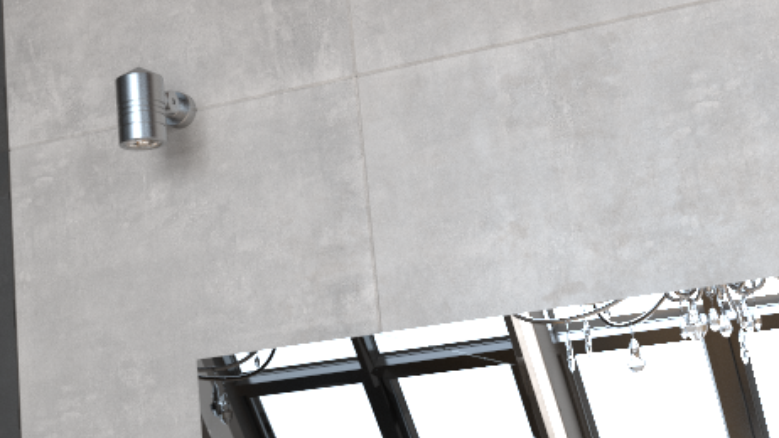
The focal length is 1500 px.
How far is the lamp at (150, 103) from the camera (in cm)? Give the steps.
Opposite edges: (141, 67), (141, 149)
Physical size ~ 17.3 cm
Size in the image = 149 - 67 = 82 px
Depth = focal length * physical size / size in the image = 1500 * 17.3 / 82 = 316.5 cm
